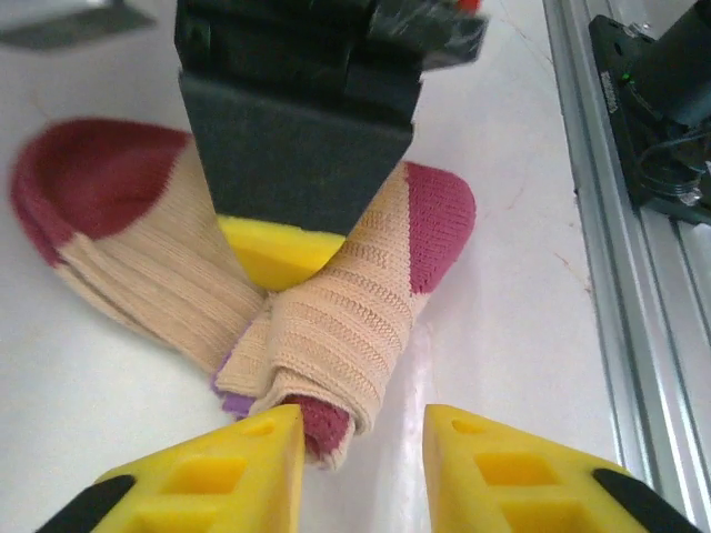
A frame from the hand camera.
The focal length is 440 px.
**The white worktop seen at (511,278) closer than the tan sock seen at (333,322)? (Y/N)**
N.

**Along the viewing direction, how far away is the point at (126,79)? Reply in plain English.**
The camera depth at the point at (126,79) is 18.5 cm.

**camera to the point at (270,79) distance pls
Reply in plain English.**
As far as I can tell, the point at (270,79) is 9.8 cm from the camera.

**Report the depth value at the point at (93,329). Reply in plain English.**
Along the camera's viewing axis, the point at (93,329) is 13.8 cm out.

